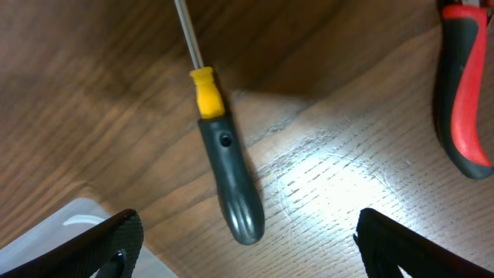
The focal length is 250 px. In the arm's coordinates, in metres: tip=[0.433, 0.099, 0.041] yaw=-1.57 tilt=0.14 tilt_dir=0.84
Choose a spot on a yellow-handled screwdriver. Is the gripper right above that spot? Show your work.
Yellow-handled screwdriver: pixel (241, 204)
Going straight down, the gripper lands at: (252, 178)
Gap right in the picture ≈ -0.005 m
Gap up in the picture ≈ -0.012 m
Picture right, in the arm's axes = (cos(yaw), sin(yaw)) = (cos(-1.57), sin(-1.57)) = (0.001, -1.000)
Picture up, in the arm's axes = (-sin(yaw), cos(yaw)) = (1.000, 0.001)
Move = gap right × picture right + gap up × picture up = -0.005 × (0.001, -1.000) + (-0.012) × (1.000, 0.001) = (-0.012, 0.005) m
Target = tip + move = (0.433, 0.099) + (-0.012, 0.005) = (0.421, 0.104) m
Length of the move = √((-0.012)² + 0.005²) = 0.013 m
Lined up (within 0.02 m)? 0.013 < 0.02, so yes
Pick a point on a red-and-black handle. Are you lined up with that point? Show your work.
Red-and-black handle: pixel (464, 18)
Going straight down, the gripper lands at: (252, 178)
Gap right in the picture ≈ 0.083 m
Gap up in the picture ≈ 0.077 m
Picture right, in the arm's axes = (cos(yaw), sin(yaw)) = (cos(-1.57), sin(-1.57)) = (0.001, -1.000)
Picture up, in the arm's axes = (-sin(yaw), cos(yaw)) = (1.000, 0.001)
Move = gap right × picture right + gap up × picture up = 0.083 × (0.001, -1.000) + 0.077 × (1.000, 0.001) = (0.077, -0.083) m
Target = tip + move = (0.433, 0.099) + (0.077, -0.083) = (0.510, 0.016) m
Length of the move = √(0.077² + (-0.083)²) = 0.113 m
Lined up (within 0.02 m)? 0.113 ≥ 0.02, so no
